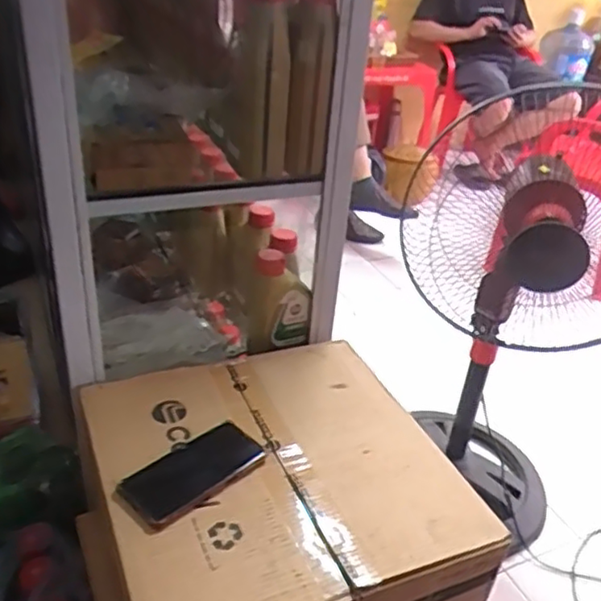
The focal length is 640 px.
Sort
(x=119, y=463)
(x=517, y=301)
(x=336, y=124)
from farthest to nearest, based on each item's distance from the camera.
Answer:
(x=517, y=301) → (x=336, y=124) → (x=119, y=463)

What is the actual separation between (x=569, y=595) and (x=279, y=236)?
2.883 ft

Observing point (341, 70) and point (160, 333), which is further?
point (160, 333)

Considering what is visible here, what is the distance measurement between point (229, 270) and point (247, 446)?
0.479 meters

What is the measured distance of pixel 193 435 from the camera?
807 mm

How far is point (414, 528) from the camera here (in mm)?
708

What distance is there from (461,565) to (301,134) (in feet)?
1.821

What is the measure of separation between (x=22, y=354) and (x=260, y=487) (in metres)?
0.717

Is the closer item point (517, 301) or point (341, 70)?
point (341, 70)

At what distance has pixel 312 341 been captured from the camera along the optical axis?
1009mm

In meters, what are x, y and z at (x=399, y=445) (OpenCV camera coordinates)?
(0.127, 0.186, 0.817)

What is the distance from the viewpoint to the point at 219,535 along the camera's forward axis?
68.0 centimetres

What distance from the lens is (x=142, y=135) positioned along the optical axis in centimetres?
75.3

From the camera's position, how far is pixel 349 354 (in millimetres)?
967

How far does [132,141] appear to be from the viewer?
0.754 m

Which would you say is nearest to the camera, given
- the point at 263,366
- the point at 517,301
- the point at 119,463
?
the point at 119,463

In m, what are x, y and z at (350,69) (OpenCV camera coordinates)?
(0.064, -0.297, 0.823)

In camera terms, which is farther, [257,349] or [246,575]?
[257,349]

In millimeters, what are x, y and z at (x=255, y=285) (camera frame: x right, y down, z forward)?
(-69, -23, 989)

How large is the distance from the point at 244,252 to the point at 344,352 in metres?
0.294

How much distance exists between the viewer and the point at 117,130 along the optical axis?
0.748 meters

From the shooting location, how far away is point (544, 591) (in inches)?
47.75

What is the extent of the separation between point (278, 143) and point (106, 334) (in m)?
0.452
